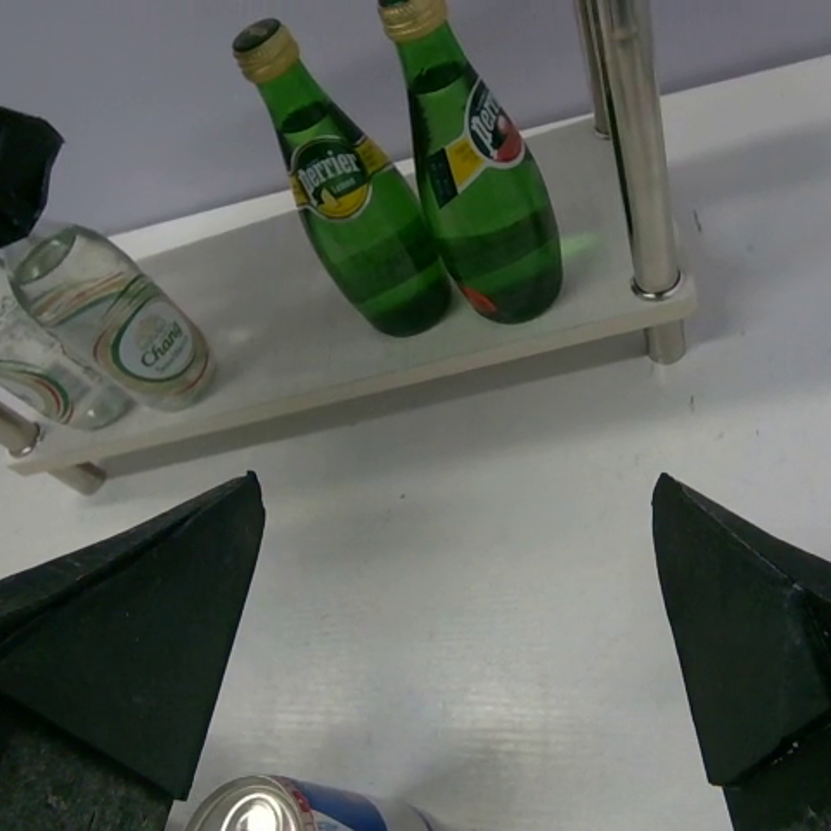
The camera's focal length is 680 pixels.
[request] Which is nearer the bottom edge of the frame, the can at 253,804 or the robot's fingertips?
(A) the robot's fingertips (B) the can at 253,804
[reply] B
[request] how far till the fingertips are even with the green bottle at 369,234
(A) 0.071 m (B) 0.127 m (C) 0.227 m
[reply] C
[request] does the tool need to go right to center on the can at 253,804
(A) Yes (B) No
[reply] B
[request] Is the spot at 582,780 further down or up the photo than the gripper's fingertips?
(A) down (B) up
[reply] A
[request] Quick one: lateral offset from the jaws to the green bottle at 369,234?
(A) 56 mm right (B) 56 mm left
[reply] B
